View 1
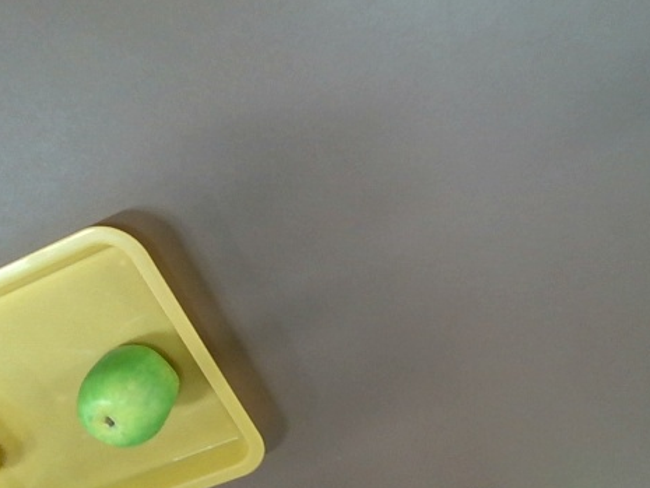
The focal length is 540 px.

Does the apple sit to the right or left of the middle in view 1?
left
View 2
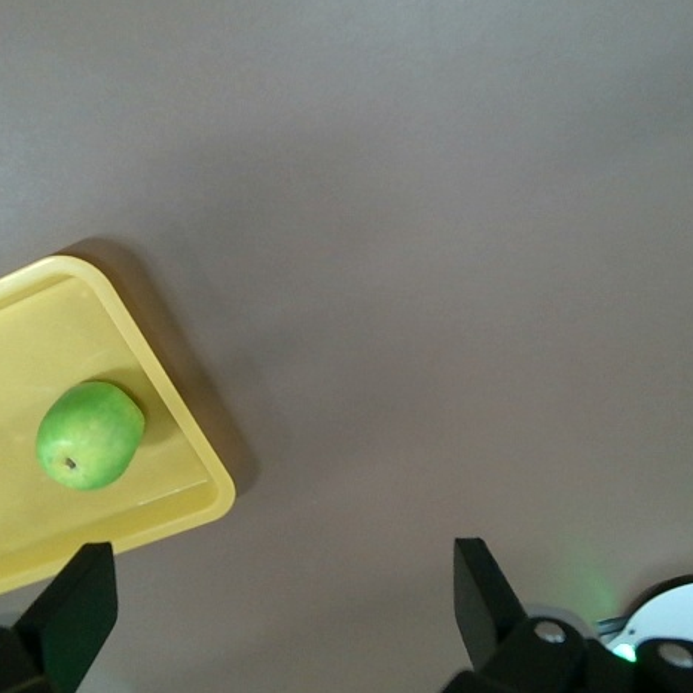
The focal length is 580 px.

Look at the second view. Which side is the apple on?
left
